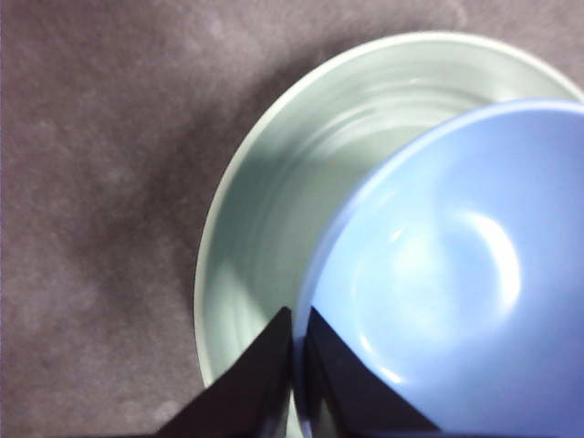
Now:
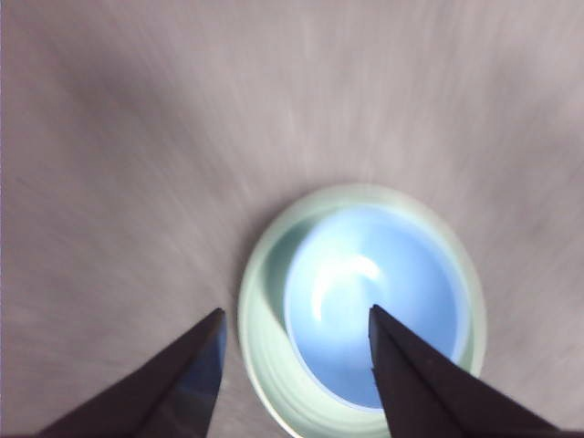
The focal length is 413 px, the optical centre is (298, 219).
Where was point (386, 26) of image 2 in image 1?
out of view
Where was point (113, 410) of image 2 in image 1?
on the gripper
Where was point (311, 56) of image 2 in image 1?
out of view
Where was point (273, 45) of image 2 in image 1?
out of view
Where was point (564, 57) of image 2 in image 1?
out of view
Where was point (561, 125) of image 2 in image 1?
out of view
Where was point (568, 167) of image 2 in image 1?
out of view
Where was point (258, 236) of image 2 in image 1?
[244, 127]
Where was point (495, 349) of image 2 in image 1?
out of view
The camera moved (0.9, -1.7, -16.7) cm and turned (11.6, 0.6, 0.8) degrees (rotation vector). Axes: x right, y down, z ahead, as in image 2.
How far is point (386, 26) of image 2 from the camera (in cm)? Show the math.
Same point in image 1: out of view, so can't triangulate
Depth ≈ 40.9 cm
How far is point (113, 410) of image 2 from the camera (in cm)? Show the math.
Same point in image 1: it moves with the camera, so can't triangulate
Depth ≈ 7.3 cm
